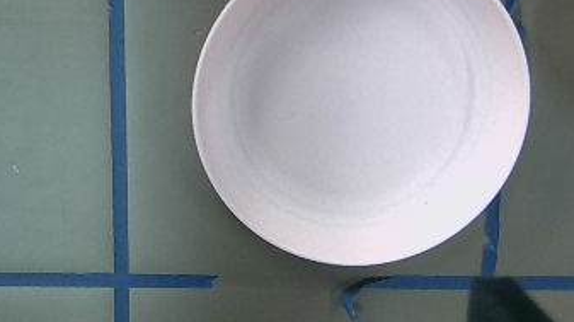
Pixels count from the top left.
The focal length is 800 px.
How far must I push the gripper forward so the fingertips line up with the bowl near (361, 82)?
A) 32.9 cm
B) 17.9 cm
A)
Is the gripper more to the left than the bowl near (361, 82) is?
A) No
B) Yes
B)
